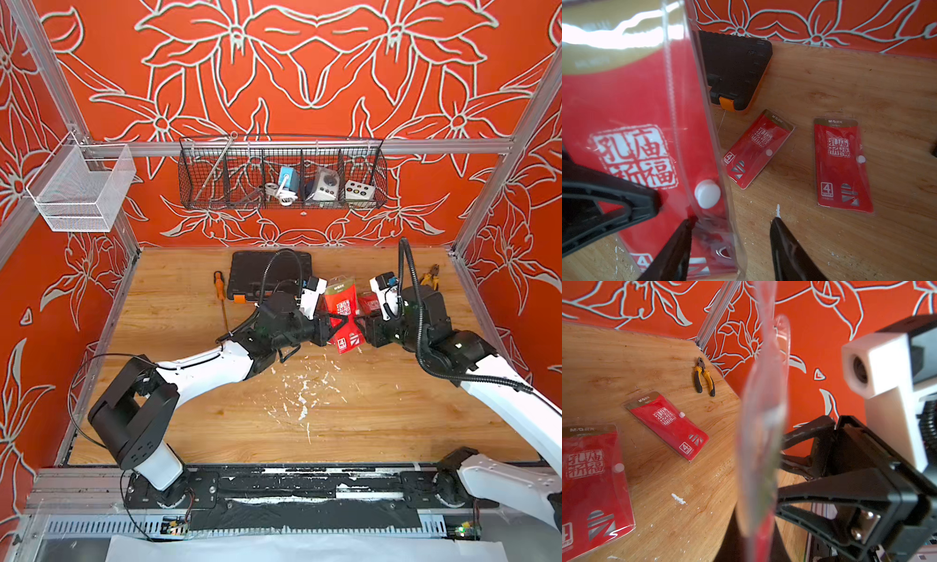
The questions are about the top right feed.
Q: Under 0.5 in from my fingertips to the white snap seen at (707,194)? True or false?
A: False.
